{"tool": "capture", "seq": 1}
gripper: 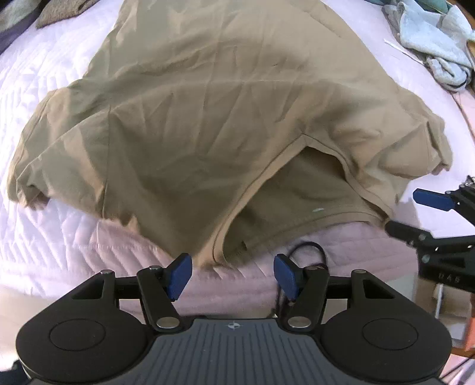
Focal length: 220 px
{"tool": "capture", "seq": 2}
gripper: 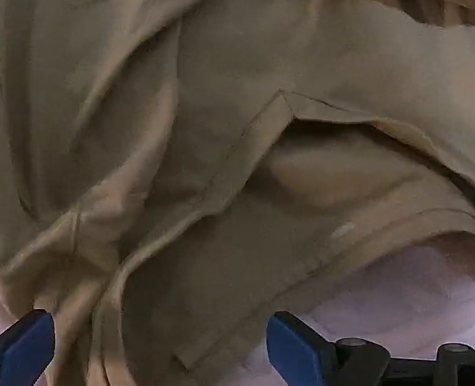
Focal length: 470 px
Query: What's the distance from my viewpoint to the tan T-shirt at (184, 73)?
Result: 194 mm.
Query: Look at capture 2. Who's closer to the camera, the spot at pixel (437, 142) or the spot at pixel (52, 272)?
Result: The spot at pixel (52, 272).
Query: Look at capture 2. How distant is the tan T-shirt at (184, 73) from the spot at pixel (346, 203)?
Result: 87 mm.
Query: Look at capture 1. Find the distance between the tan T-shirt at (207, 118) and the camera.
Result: 207 mm.
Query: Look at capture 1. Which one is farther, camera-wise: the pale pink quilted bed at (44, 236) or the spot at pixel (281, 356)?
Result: The pale pink quilted bed at (44, 236).
